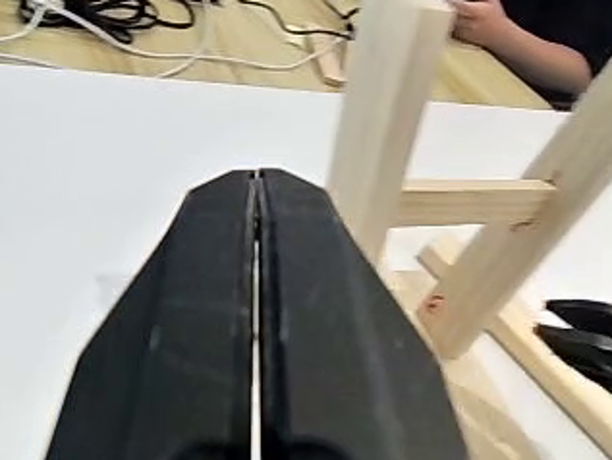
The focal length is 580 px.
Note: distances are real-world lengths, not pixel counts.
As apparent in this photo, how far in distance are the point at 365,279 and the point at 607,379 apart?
0.924 feet

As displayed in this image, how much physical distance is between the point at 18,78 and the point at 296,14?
428 mm

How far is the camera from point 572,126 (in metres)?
0.345

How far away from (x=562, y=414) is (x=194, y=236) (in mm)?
434

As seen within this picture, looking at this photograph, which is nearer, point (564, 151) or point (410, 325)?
point (410, 325)

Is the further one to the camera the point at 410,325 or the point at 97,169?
the point at 97,169

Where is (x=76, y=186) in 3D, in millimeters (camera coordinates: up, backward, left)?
(29, -379, 154)

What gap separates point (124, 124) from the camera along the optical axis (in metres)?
0.442

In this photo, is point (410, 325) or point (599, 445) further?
point (599, 445)

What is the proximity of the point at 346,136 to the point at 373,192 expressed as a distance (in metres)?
0.025

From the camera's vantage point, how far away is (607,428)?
0.424 metres

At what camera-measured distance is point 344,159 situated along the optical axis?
23.6 cm

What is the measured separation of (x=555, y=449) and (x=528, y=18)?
0.777 m

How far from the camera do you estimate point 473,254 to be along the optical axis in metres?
0.386

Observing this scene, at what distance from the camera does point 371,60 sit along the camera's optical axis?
218 millimetres

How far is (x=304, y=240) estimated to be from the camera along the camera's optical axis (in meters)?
0.073

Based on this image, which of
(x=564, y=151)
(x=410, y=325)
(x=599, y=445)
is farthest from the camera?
(x=599, y=445)

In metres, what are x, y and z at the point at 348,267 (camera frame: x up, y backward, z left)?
(-0.004, -0.071, -0.005)

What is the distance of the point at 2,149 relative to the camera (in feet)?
1.219

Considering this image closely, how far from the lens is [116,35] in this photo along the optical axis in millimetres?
527

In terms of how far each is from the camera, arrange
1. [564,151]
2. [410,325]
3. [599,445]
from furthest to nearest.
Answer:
[599,445], [564,151], [410,325]

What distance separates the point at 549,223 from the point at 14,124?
1.157ft

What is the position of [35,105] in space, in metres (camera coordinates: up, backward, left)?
(0.092, -0.413, 0.201)
